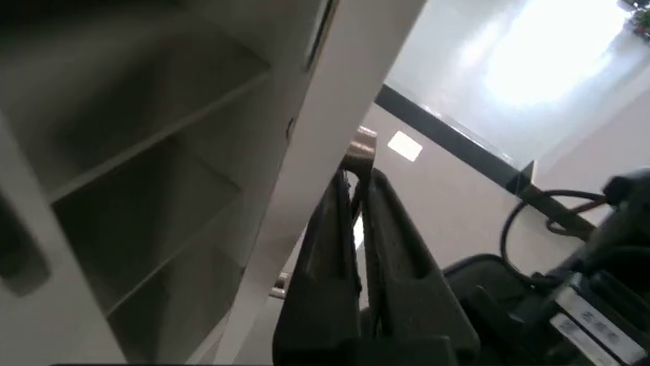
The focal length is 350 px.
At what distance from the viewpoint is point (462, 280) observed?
1.058 ft

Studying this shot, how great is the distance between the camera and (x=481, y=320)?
0.25 meters

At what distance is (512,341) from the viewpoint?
236 mm

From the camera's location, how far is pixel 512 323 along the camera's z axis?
0.24 m
